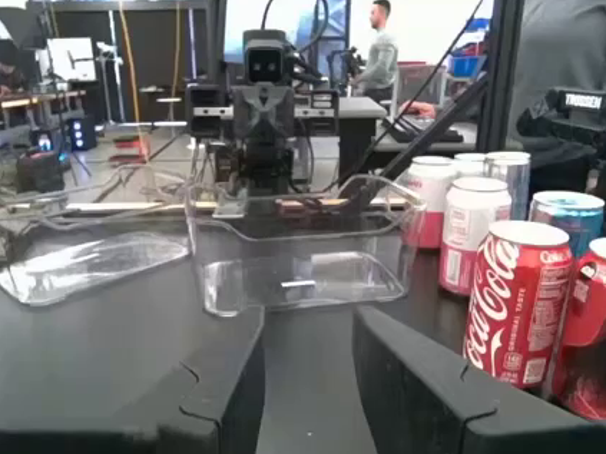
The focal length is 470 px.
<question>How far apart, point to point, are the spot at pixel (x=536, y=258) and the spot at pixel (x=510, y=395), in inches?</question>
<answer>11.8 in</answer>
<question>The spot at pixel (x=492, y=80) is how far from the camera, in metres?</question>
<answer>0.735 m</answer>
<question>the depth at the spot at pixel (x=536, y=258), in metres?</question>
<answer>0.334 m</answer>
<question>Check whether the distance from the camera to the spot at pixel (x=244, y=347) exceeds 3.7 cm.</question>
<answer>Yes</answer>
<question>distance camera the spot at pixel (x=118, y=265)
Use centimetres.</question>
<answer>58.9 cm</answer>
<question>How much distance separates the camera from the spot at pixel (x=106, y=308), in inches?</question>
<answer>19.0 in</answer>
